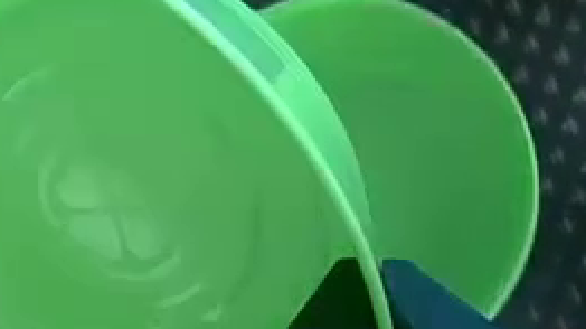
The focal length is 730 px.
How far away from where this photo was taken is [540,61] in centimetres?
25.9

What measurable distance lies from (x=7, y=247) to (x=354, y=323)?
0.085 metres

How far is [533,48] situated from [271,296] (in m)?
0.170

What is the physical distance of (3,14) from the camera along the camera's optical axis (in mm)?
123

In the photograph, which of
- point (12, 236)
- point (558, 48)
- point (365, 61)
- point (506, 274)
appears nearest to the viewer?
point (12, 236)

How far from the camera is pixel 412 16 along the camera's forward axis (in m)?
0.216

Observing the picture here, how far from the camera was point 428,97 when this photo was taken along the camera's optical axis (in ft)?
0.782

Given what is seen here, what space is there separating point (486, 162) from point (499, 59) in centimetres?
5.2

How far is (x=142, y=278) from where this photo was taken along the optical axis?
0.138 meters

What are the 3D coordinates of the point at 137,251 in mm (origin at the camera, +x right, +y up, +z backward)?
(-29, -16, -137)

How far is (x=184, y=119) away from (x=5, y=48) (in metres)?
0.033

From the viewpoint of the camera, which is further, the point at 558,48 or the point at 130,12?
the point at 558,48

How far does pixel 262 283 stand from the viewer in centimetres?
13.3

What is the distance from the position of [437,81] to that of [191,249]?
123 millimetres

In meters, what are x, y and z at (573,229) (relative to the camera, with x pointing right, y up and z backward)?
(0.099, -0.023, -0.253)

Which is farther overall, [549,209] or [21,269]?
[549,209]

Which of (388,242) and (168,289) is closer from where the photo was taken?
(168,289)

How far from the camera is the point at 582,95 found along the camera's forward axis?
0.256m

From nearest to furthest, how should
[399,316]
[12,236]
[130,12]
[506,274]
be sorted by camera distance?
[399,316] < [130,12] < [12,236] < [506,274]

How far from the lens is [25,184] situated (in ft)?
0.447

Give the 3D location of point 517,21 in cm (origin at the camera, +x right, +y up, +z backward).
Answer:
(8.2, 5.2, -26.2)

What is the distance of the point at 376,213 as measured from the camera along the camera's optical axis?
10.22 inches

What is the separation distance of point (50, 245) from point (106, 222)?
0.041ft
